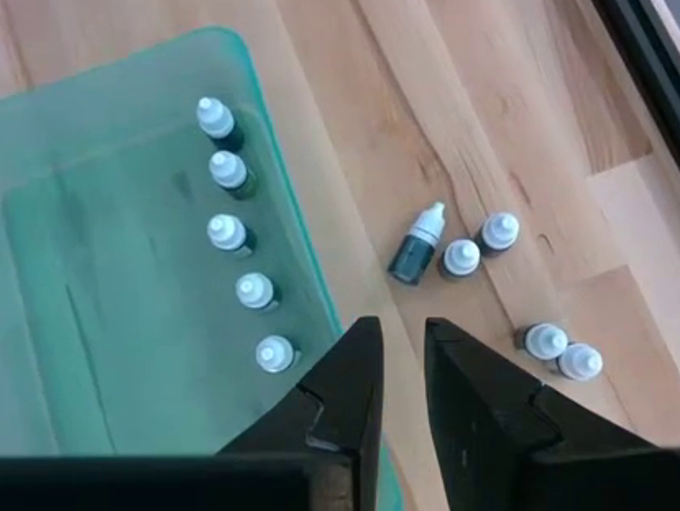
- What sign is the small white-capped bottle seen at 230,235's horizontal offset from centre if rightward counts as positive, positive or negative?
- negative
- If the screen darkens row by row starting at the top, which of the cap seen at 275,350 or the small white-capped bottle seen at 230,235 goes dark first?
- the small white-capped bottle
